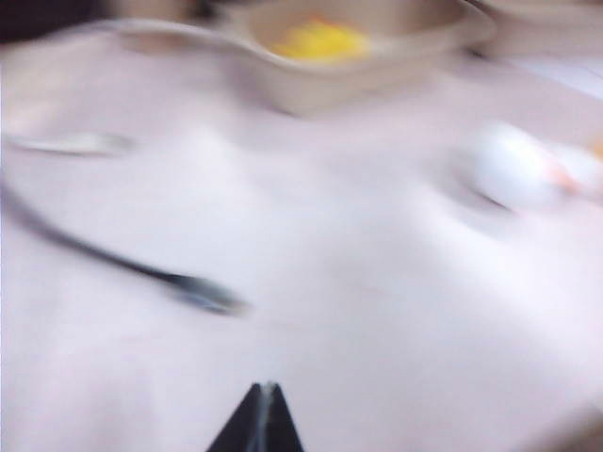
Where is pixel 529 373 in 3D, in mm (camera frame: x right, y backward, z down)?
(93, -183, 62)

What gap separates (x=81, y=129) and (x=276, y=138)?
0.415 feet

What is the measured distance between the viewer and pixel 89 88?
31.2 cm

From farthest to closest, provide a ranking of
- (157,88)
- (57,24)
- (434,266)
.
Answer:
(57,24), (157,88), (434,266)

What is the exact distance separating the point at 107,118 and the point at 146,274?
0.468ft

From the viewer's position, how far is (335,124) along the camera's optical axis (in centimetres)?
29.9

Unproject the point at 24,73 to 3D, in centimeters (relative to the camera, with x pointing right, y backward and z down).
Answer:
(-21.4, -32.1, -11.5)

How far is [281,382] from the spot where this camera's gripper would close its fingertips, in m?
0.084

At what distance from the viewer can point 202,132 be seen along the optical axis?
285 mm

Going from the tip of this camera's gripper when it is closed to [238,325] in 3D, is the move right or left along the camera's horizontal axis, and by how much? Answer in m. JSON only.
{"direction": "left", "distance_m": 0.022}

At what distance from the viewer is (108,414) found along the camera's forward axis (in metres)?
0.163

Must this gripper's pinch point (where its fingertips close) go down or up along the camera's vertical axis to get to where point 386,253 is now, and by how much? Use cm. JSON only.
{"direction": "up", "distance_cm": 2.4}

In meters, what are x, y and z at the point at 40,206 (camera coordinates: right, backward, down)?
(-0.145, -0.232, -0.011)

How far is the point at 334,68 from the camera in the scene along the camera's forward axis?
0.258 meters

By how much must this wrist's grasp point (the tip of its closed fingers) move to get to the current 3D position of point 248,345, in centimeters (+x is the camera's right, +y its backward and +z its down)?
(-1.7, -9.0, 1.3)

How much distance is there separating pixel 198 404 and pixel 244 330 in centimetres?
3.5

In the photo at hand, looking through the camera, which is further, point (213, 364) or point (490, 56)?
point (490, 56)

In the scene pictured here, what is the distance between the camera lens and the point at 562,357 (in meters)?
0.189

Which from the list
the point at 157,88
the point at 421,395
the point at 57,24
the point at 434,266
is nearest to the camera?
the point at 421,395

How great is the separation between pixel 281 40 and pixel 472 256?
222mm

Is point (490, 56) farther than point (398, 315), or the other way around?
point (490, 56)

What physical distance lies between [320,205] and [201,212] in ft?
0.219

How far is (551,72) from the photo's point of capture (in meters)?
0.367

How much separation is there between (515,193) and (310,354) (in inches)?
5.50

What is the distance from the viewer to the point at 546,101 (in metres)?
0.334

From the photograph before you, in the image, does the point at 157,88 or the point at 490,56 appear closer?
the point at 157,88

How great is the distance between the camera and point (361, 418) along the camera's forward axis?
16.7cm
